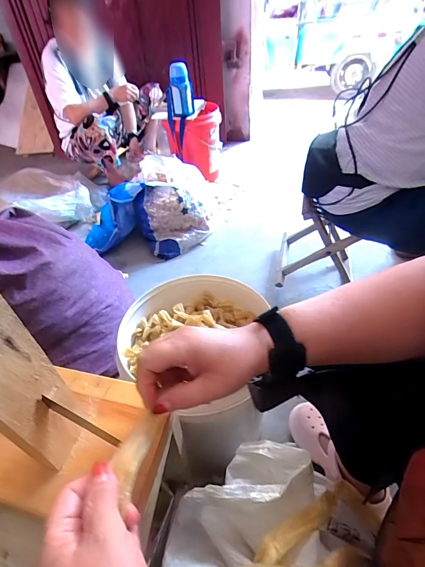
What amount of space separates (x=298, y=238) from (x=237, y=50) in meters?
1.376

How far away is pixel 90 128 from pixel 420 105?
1334 mm

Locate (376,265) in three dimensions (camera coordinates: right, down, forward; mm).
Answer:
(622, -70, 1241)

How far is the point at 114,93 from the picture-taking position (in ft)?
4.949

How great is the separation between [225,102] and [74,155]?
1049 mm

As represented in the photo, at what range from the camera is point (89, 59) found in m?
1.553

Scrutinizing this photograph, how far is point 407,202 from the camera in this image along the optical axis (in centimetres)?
76.4

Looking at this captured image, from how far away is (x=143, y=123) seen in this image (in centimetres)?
195.7

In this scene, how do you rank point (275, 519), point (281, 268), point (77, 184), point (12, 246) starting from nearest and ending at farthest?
point (275, 519)
point (12, 246)
point (281, 268)
point (77, 184)

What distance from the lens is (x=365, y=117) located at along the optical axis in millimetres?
750

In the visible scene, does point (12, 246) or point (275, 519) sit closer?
point (275, 519)

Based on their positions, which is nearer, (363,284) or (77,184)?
(363,284)

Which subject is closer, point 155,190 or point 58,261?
point 58,261

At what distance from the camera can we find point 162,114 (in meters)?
1.614

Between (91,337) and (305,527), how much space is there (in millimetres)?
658

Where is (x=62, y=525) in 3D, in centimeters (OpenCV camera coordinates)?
(-9.9, 16.0, 21.6)

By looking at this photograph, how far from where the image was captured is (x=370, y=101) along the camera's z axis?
2.429 feet

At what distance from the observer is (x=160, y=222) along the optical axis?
1322 millimetres

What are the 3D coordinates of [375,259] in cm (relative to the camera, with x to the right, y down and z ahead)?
(61.9, -9.0, 123.8)

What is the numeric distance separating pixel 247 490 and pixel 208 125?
156.6 cm

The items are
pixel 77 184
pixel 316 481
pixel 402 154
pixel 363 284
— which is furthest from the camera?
pixel 77 184

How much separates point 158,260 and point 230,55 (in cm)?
140.0

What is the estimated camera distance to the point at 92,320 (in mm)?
870
